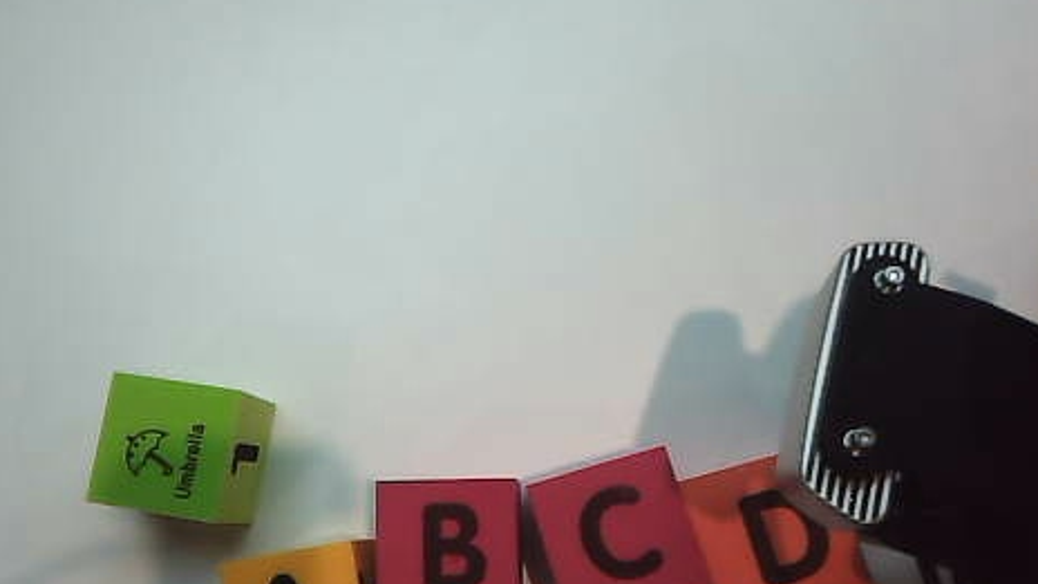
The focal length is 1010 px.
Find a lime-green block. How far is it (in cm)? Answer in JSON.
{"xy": [184, 448], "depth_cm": 38.2}
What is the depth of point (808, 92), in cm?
42.2
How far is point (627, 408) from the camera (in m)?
0.409
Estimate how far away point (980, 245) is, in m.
0.401
